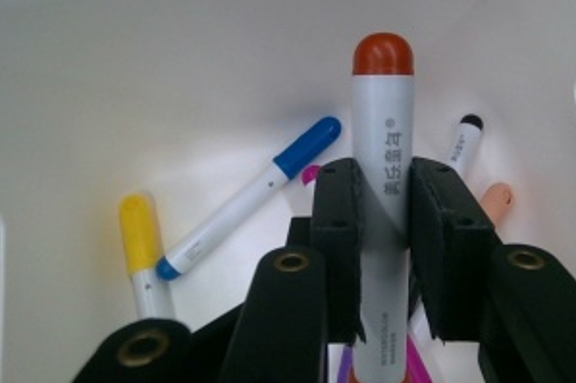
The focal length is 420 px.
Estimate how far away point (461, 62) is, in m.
0.224
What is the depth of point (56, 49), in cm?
16.0
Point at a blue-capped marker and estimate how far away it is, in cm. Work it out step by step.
Location: (314, 141)
Edge pixels: (161, 275), (337, 121)
Size in the image = sqrt((337 - 161)**2 + (275 - 121)**2) = 234 px
Actual size ~ 13.2 cm
Depth = focal length * actual size / size in the image = 420 * 13.2 / 234 = 23.7 cm
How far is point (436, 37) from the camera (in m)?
0.208
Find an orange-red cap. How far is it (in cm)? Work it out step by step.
Location: (382, 58)
Edge pixels: (355, 53), (411, 53)
Size in the image = 411 - 355 = 56 px
Actual size ~ 1.4 cm
Depth = focal length * actual size / size in the image = 420 * 1.4 / 56 = 10.5 cm
